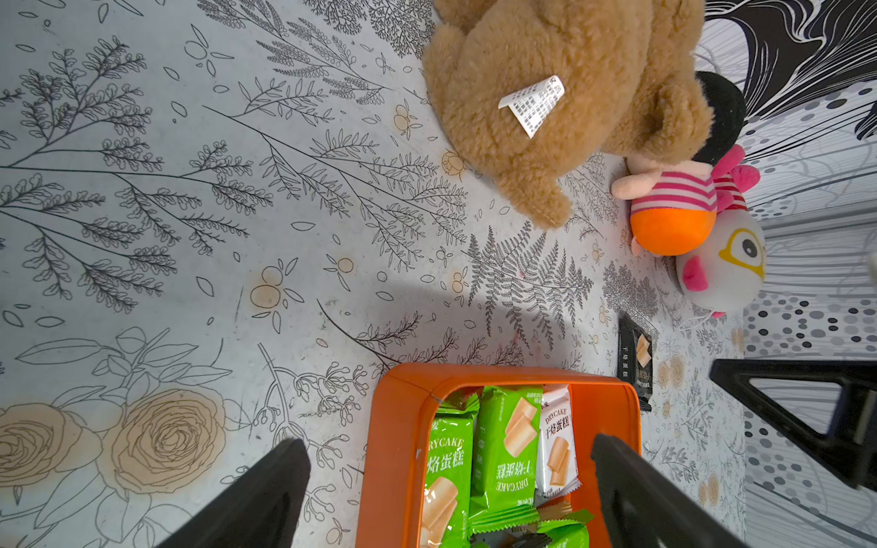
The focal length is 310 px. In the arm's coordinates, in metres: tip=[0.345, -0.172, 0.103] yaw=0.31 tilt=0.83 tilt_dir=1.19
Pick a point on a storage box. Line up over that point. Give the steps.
Storage box: at (382, 524)
Going straight down, the gripper lands at: (348, 393)
Offset right in the image: about 0.008 m
Offset up in the image: about -0.051 m
Image right, in the arm's axes = (cos(yaw), sin(yaw)) = (cos(0.31), sin(0.31)) = (0.952, 0.305)
Image up, in the arm's axes = (-sin(yaw), cos(yaw)) = (-0.305, 0.952)
Move = offset right * image right + offset up * image up = 0.008 * (0.952, 0.305) + (-0.051) * (-0.305, 0.952) = (0.023, -0.046) m
New position = tip + move = (0.345, -0.172) + (0.023, -0.046) = (0.368, -0.218) m
Distance to move = sqrt(0.023^2 + (-0.046)^2) = 0.051 m
Already lined up (within 0.02 m)? 0.051 >= 0.02, so no
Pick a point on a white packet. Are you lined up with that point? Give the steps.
White packet: at (558, 482)
Going straight down, the gripper lands at: (348, 393)
Offset right in the image: about 0.153 m
Offset up in the image: about -0.075 m
Image right, in the arm's axes = (cos(yaw), sin(yaw)) = (cos(0.31), sin(0.31)) = (0.952, 0.305)
Image up, in the arm's axes = (-sin(yaw), cos(yaw)) = (-0.305, 0.952)
Move = offset right * image right + offset up * image up = 0.153 * (0.952, 0.305) + (-0.075) * (-0.305, 0.952) = (0.169, -0.025) m
New position = tip + move = (0.345, -0.172) + (0.169, -0.025) = (0.514, -0.197) m
Distance to move = sqrt(0.169^2 + (-0.025)^2) = 0.171 m
Lined up (within 0.02 m)? 0.171 >= 0.02, so no
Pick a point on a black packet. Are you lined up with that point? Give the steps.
Black packet: at (635, 373)
Going straight down, the gripper lands at: (348, 393)
Offset right in the image: about 0.280 m
Offset up in the image: about -0.013 m (measured parallel to the ground, though from here the point appears above the landing spot)
Image right, in the arm's axes = (cos(yaw), sin(yaw)) = (cos(0.31), sin(0.31)) = (0.952, 0.305)
Image up, in the arm's axes = (-sin(yaw), cos(yaw)) = (-0.305, 0.952)
Move = offset right * image right + offset up * image up = 0.280 * (0.952, 0.305) + (-0.013) * (-0.305, 0.952) = (0.271, 0.073) m
New position = tip + move = (0.345, -0.172) + (0.271, 0.073) = (0.616, -0.099) m
Distance to move = sqrt(0.271^2 + 0.073^2) = 0.281 m
Lined up (within 0.02 m)? 0.281 >= 0.02, so no
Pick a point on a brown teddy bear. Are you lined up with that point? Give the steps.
Brown teddy bear: at (616, 48)
Going straight down, the gripper lands at: (348, 393)
Offset right in the image: about 0.088 m
Offset up in the image: about 0.159 m
Image right, in the arm's axes = (cos(yaw), sin(yaw)) = (cos(0.31), sin(0.31)) = (0.952, 0.305)
Image up, in the arm's axes = (-sin(yaw), cos(yaw)) = (-0.305, 0.952)
Move = offset right * image right + offset up * image up = 0.088 * (0.952, 0.305) + 0.159 * (-0.305, 0.952) = (0.035, 0.178) m
New position = tip + move = (0.345, -0.172) + (0.035, 0.178) = (0.380, 0.006) m
Distance to move = sqrt(0.035^2 + 0.178^2) = 0.181 m
Lined up (within 0.02 m)? 0.181 >= 0.02, so no
